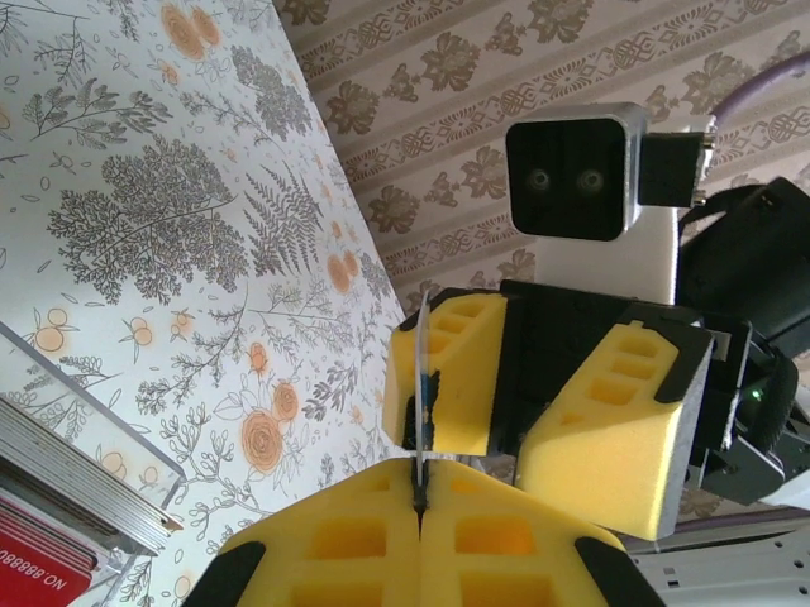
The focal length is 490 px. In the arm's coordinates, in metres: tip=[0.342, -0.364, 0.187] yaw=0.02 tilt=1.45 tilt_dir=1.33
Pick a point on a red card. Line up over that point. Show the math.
Red card: pixel (44, 562)
Spot straight below the gripper: (29, 579)
Gap right in the picture ~ 0.001 m
Gap up in the picture ~ 0.004 m
Picture right, in the arm's axes = (cos(yaw), sin(yaw)) = (cos(0.02), sin(0.02)) = (1.000, 0.020)
Picture up, in the arm's axes = (-sin(yaw), cos(yaw)) = (-0.020, 1.000)
Move = gap right * picture right + gap up * picture up = 0.001 * (1.000, 0.020) + 0.004 * (-0.020, 1.000) = (0.001, 0.004) m
New position = tip + move = (0.342, -0.364) + (0.001, 0.004) = (0.343, -0.360) m
Length of the move = sqrt(0.001**2 + 0.004**2) = 0.004 m
Lined up before the move (within 0.02 m)? 0.004 < 0.02, so yes
